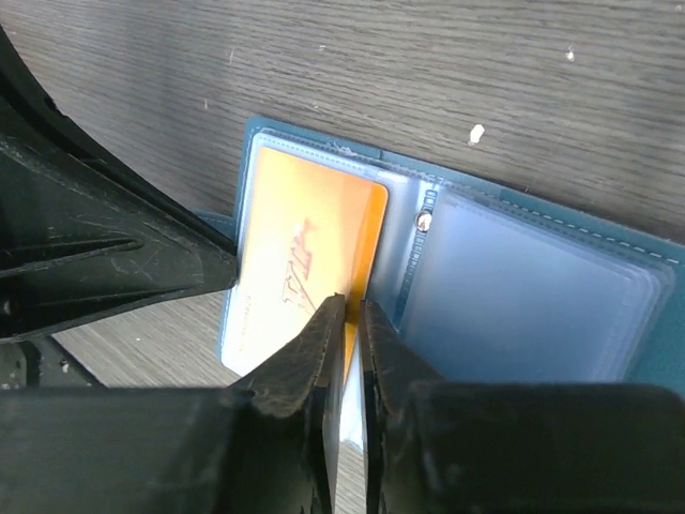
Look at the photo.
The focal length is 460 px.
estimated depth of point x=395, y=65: 139 millimetres
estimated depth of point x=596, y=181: 112 millimetres
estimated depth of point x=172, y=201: 168 millimetres
